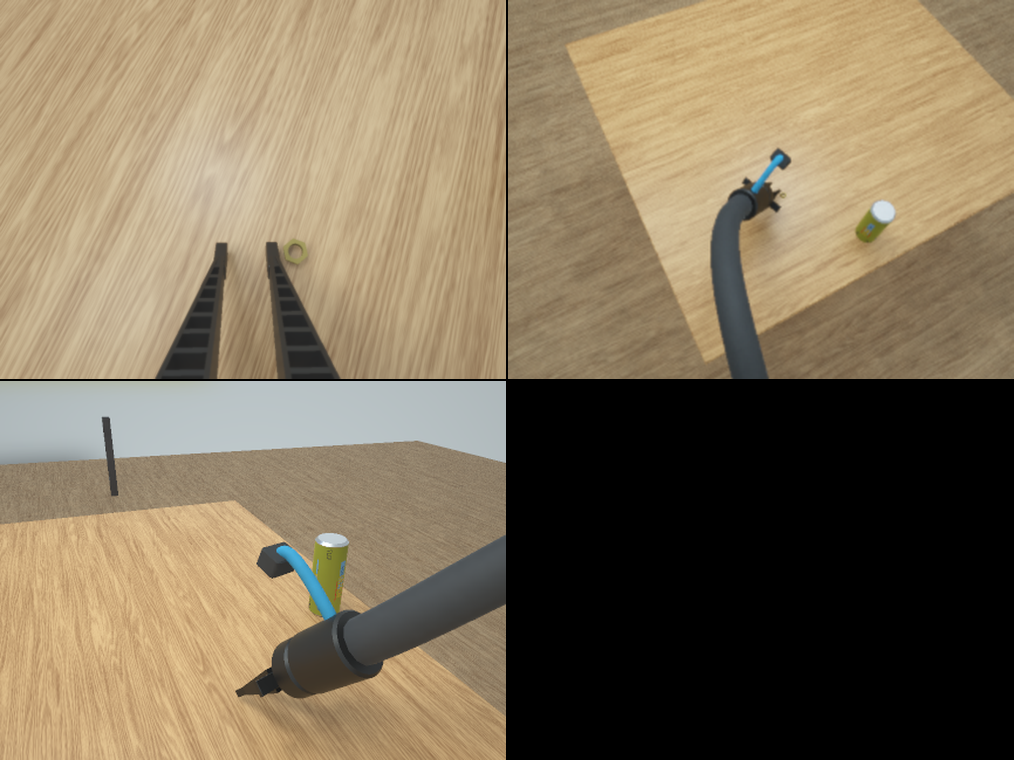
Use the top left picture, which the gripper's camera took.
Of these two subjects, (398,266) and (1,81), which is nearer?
(398,266)

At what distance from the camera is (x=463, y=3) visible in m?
0.228

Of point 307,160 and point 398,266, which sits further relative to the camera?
point 307,160

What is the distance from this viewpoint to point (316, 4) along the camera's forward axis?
23.7 cm

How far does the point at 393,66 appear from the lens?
21.4 cm

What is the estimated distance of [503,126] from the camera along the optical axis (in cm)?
19.4

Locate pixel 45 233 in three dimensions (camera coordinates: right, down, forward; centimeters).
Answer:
(-13.2, 2.8, 19.1)

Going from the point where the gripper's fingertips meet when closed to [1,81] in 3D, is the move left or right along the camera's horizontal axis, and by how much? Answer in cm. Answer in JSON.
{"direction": "left", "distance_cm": 19.1}

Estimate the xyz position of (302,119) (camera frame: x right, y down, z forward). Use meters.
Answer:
(0.033, -0.048, 0.205)

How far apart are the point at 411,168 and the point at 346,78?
0.078 m

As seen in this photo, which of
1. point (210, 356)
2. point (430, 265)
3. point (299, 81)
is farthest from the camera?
point (299, 81)

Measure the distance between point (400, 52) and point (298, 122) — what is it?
0.094 metres

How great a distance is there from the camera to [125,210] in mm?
192

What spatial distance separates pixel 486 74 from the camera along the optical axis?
0.207 meters

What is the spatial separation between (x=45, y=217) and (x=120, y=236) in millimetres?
54

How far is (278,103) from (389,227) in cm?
10.9

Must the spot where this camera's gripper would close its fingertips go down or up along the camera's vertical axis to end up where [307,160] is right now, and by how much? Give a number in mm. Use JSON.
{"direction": "up", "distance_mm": 53}

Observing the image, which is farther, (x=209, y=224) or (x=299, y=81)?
(x=299, y=81)

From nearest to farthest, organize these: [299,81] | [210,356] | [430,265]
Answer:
[210,356], [430,265], [299,81]

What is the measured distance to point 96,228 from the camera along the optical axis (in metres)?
0.190

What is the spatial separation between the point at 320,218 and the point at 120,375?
142mm

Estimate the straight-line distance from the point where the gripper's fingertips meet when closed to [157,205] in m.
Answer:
0.065

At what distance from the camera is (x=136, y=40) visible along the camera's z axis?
0.237m

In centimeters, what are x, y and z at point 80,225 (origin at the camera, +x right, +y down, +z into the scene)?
(-11.0, 2.3, 19.1)

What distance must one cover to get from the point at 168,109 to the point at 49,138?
87 mm

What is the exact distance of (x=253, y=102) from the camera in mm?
212

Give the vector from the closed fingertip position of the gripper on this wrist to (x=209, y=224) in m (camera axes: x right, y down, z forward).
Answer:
(-0.024, -0.012, 0.013)
